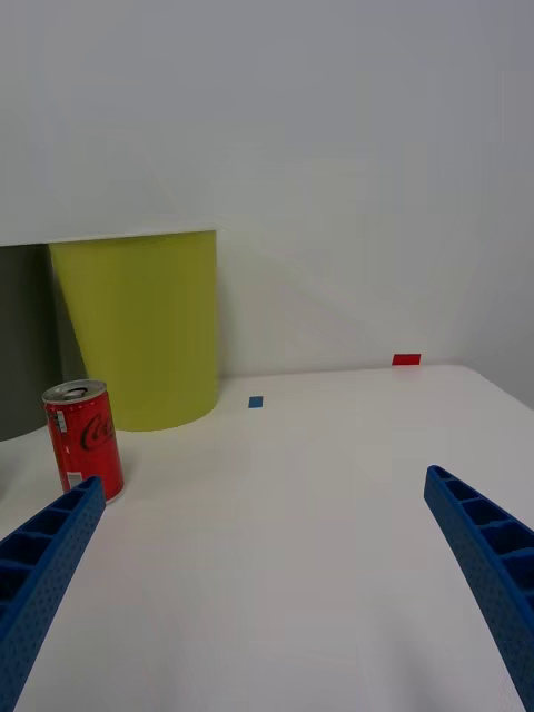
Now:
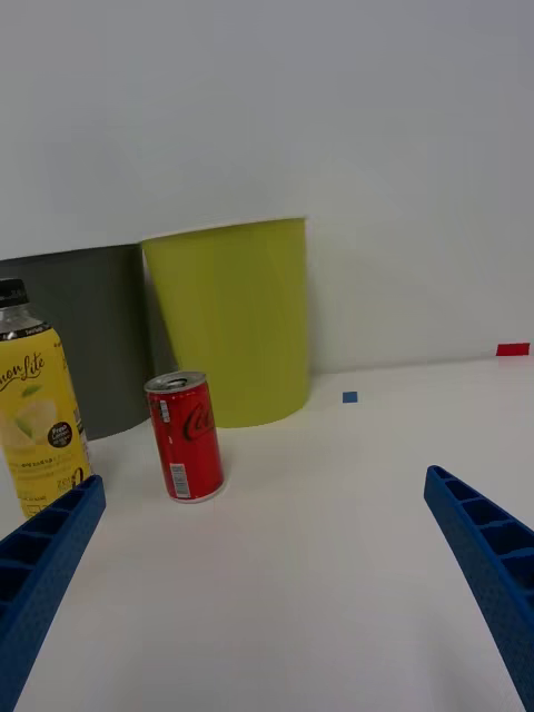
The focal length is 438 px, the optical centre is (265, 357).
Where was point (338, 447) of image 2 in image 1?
[238, 453]
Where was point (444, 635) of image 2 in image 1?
[306, 628]
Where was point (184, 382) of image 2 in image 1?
[83, 391]
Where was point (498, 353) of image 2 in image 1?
[394, 362]
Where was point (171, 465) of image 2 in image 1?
[68, 473]
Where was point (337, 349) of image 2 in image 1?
[248, 355]
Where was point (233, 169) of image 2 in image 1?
[148, 173]
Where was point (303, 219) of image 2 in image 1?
[214, 231]
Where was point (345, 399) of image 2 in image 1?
[251, 404]
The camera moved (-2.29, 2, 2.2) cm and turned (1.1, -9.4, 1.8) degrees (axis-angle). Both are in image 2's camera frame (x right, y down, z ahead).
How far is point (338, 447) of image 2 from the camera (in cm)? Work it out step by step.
Same point in image 1: (238, 453)
Lens distortion: small
Without the rotation = (238, 453) rotated by (-1.1, 9.4, -1.8) degrees = (313, 462)
Parallax in x = 313 - 338 = -25 px
Pixels from centre = 313 - 265 = 48 px
Depth = (focal length × move right - pixels from centre × move ahead) / parallax = (438 × (-2.29) - 48 × 2.2) / (-25) = (-1003.02 - 105.6) / (-25) = -1108.62 / (-25) = 44.3 cm
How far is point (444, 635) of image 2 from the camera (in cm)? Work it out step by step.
Same point in image 1: (306, 628)
Lens distortion: small
Without the rotation = (306, 628) rotated by (-1.1, 9.4, -1.8) degrees = (390, 646)
Parallax in x = 390 - 444 = -54 px
Pixels from centre = 390 - 265 = 125 px
Depth = (focal length × move right - pixels from centre × move ahead) / parallax = (438 × (-2.29) - 125 × 2.2) / (-54) = (-1003.02 - 275) / (-54) = -1278.02 / (-54) = 23.7 cm
